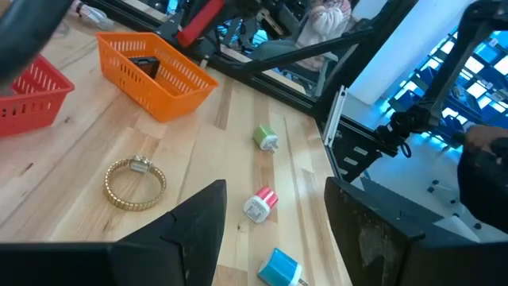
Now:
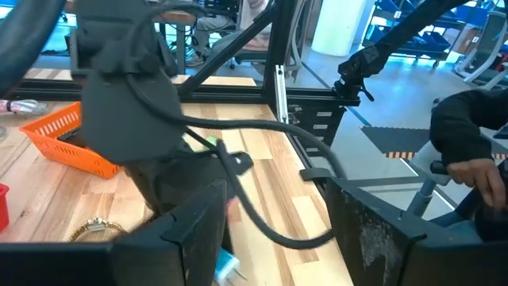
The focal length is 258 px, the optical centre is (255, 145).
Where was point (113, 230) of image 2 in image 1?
[152, 176]
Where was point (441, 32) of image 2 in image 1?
[462, 122]
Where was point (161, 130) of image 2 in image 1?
moved
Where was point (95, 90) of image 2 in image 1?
moved
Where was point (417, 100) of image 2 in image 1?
[418, 174]
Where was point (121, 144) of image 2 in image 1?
moved
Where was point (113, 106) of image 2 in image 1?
moved
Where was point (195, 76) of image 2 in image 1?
[260, 62]
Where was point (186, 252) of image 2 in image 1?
on the gripper
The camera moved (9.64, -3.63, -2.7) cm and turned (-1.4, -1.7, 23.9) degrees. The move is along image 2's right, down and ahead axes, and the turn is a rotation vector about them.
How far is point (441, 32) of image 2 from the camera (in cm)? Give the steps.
Same point in image 1: (462, 122)
Lens distortion: small
Corrected for the turn = (462, 122) rotated by (1.4, 1.7, -23.9) degrees = (447, 29)
Parallax in x = 447 - 441 = 6 px, too small to triangulate
Estimated depth ~ 437.6 cm
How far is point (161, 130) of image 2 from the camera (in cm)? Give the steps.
Same point in image 1: it moved, so can't triangulate
Estimated depth ~ 17.2 cm
